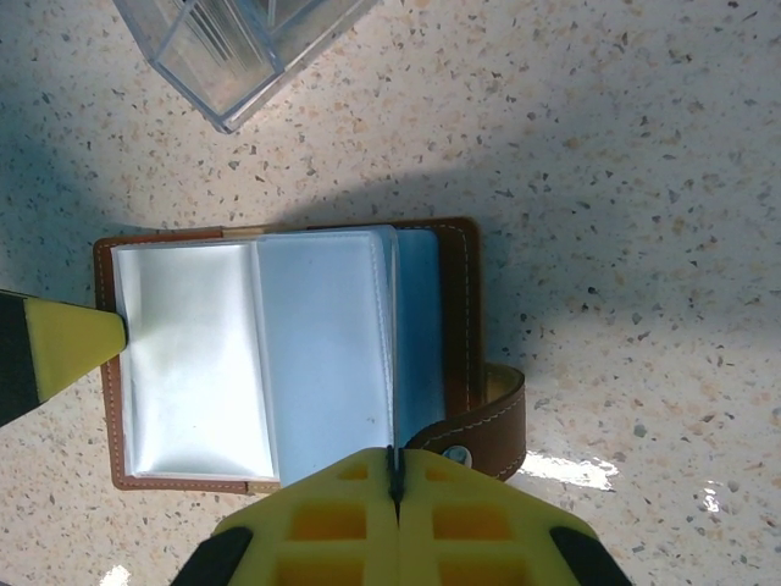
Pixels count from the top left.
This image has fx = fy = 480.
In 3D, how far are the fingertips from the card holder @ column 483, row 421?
Distance is 1.1 in.
